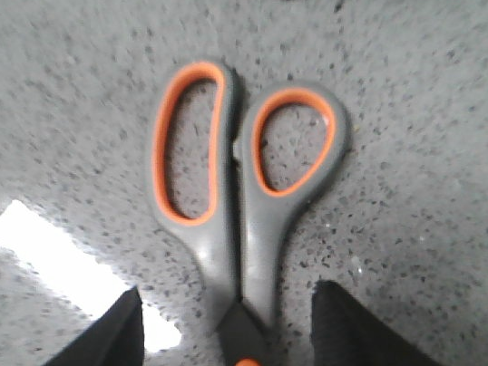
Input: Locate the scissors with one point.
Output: 242,217
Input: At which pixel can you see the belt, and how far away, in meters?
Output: No belt in view, so I can't say.
